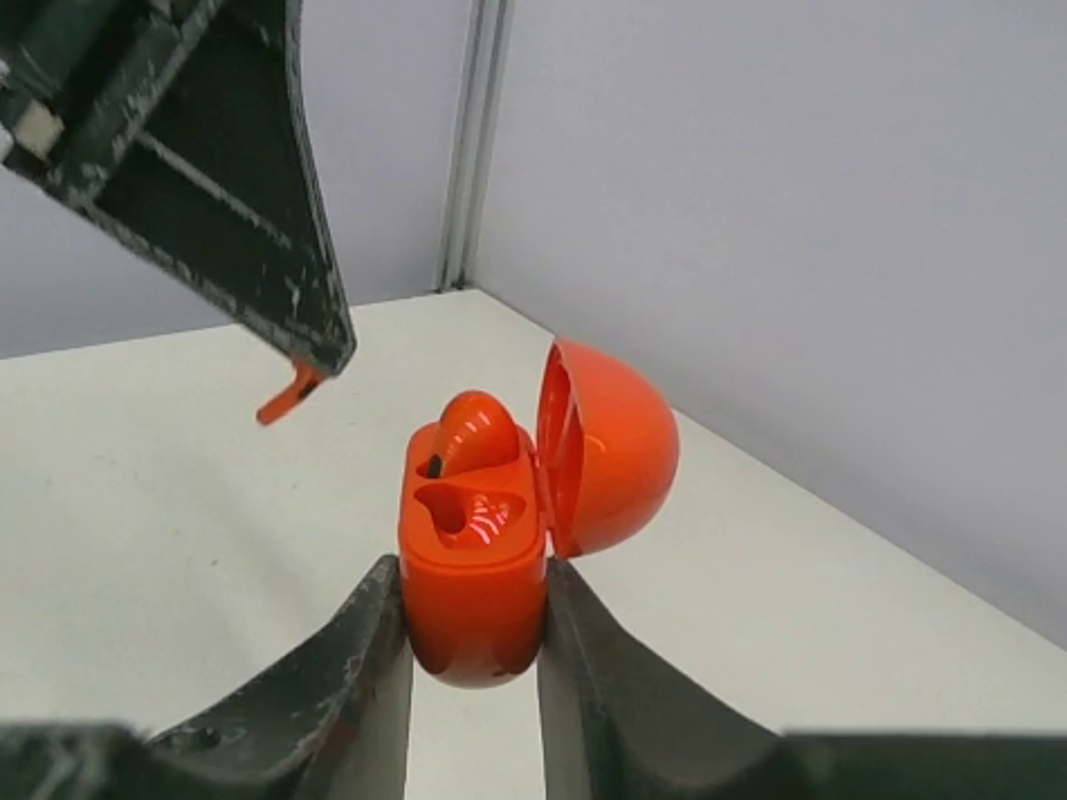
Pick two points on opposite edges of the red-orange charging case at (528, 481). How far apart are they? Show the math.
Real size ≈ 4.8 cm
Endpoints: (408, 626), (625, 365)
Size in the image = √((625 − 408)² + (626 − 365)²) = 339 px
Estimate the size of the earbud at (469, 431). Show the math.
Real size ≈ 1.2 cm
Endpoints: (436, 439), (513, 421)
Size in the image = √((513 − 436)² + (439 − 421)²) = 79 px
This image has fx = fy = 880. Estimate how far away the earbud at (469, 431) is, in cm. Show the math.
Distance = focal length × real size / size in the image = 880 × 1.2 / 79 = 13.4 cm
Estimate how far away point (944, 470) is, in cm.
61.8
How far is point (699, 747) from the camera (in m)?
0.073
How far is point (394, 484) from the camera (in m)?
0.596
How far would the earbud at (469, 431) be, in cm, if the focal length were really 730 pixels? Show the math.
Distance = focal length × real size / size in the image = 730 × 1.2 / 79 = 11.1 cm
